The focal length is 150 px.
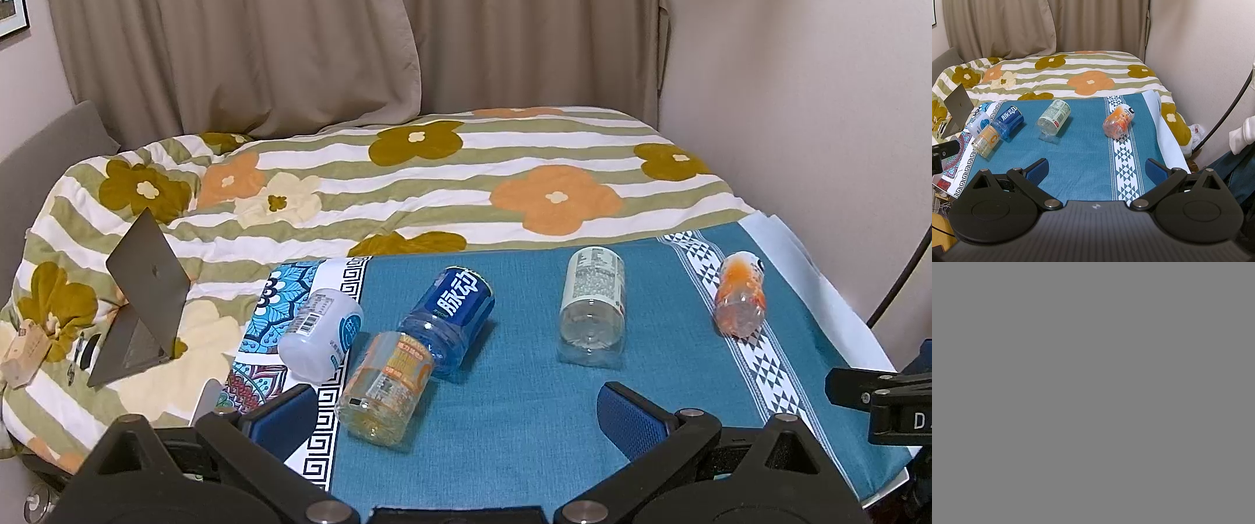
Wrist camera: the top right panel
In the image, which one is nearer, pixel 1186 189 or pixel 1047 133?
pixel 1186 189

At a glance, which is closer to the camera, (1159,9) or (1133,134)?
(1133,134)

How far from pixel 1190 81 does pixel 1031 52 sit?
1435 millimetres

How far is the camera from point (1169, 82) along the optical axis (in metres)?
1.037

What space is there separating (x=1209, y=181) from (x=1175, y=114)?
62.3 cm

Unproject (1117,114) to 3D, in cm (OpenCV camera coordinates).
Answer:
(5.4, -2.3, 37.7)

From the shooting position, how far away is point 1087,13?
114.4cm

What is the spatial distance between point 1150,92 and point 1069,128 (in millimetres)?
320

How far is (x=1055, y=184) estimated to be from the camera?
0.305 m

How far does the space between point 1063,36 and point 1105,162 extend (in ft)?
4.564

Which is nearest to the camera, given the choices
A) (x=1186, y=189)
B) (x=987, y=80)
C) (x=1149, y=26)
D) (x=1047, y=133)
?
(x=1186, y=189)

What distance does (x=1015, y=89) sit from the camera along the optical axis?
915 mm

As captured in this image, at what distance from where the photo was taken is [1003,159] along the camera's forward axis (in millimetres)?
340

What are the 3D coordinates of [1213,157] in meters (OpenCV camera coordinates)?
(0.655, 0.189, 0.628)

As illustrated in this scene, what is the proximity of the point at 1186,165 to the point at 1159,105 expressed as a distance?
207 mm

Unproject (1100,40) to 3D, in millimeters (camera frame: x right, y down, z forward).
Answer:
(48, -847, 1366)

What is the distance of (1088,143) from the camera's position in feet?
1.261

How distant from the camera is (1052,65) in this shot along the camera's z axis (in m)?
1.071

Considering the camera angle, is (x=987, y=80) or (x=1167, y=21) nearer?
(x=1167, y=21)

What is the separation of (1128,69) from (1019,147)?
0.934m

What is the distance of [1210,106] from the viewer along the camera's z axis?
639 mm

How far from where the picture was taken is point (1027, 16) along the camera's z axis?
101.4cm

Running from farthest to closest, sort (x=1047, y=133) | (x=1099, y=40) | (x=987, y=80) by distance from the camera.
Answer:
(x=1099, y=40) → (x=987, y=80) → (x=1047, y=133)
